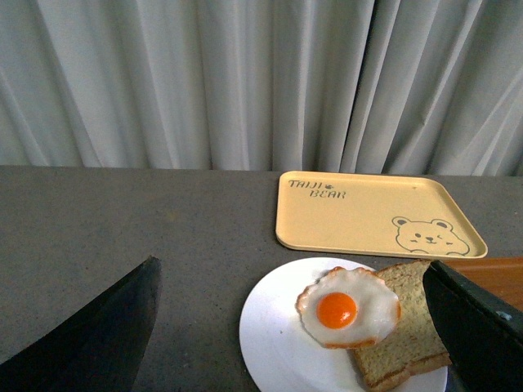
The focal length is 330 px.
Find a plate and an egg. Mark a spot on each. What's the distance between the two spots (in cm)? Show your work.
Plate: pixel (278, 335), depth ≈ 35.2 cm
Egg: pixel (347, 309), depth ≈ 33.0 cm
Gap across the image ≈ 7.8 cm
Depth gap = 35.2 − 33.0 = 2.2 cm
Total distance = √(gap across the image² + depth gap²) = √(7.8² + 2.2²) = 8.1 cm
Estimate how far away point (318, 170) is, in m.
0.717
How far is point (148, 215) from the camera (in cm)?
55.6
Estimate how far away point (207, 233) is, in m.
0.510
